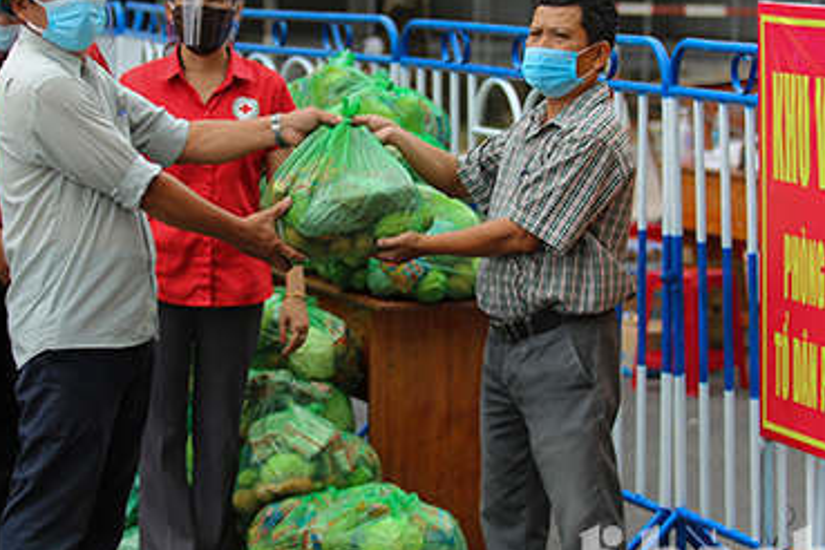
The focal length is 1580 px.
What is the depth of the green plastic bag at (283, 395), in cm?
528.1
